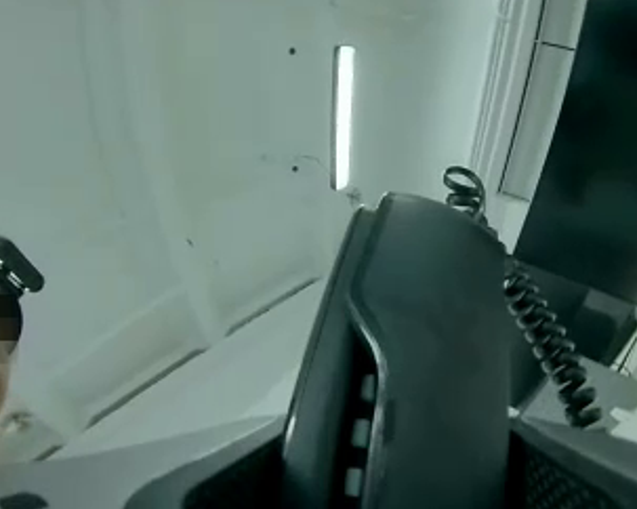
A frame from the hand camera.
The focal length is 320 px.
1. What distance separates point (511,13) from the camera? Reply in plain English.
2.08 metres from the camera.
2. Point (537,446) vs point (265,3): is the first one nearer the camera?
yes
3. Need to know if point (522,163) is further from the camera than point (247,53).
yes
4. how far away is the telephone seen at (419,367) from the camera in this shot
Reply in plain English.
Maybe 0.08 metres.
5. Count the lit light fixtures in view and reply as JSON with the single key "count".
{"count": 1}
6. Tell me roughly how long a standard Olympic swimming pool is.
50 metres
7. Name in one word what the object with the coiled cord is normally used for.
Calling
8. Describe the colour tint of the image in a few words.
Slightly green, cool tint
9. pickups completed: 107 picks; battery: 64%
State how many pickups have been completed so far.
107 picks have been completed so far.
